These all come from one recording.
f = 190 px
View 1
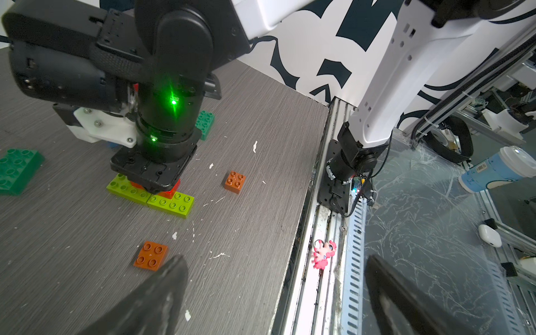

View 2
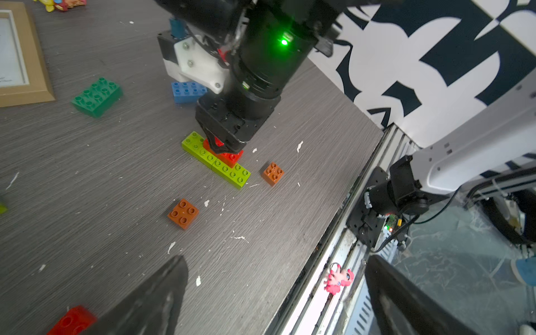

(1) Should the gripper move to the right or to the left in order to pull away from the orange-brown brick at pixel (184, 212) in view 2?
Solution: right
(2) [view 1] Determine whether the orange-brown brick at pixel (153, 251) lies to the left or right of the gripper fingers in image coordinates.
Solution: left
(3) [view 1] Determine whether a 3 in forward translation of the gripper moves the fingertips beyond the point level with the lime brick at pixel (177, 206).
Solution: no
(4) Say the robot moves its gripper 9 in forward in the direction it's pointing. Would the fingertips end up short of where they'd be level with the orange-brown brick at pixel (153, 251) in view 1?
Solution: no
